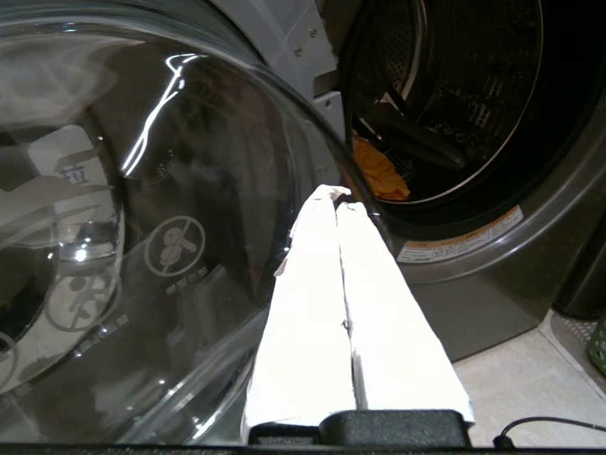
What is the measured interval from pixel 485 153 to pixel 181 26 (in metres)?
0.72

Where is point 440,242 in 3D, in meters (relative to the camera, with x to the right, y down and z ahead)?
(0.225, 0.025, 0.682)

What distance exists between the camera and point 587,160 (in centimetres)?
69.1

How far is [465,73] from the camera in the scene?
3.124 ft

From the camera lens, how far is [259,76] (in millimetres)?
303

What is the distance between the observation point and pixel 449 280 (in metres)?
0.69

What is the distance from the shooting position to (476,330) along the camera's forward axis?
83.8cm

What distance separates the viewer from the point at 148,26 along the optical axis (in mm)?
241

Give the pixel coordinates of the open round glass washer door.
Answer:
[83, 208]

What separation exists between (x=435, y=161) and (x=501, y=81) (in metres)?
0.21

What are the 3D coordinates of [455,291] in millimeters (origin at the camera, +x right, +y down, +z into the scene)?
(265, 112, 722)

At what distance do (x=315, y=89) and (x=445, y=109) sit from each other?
30.98 inches

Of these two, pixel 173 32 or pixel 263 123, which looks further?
pixel 263 123

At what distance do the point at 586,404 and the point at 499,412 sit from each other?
0.18 metres

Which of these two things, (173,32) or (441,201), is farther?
(441,201)

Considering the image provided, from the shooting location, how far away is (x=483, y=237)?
0.70 metres

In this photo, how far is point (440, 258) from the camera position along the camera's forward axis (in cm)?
68.5

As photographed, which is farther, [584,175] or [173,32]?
[584,175]
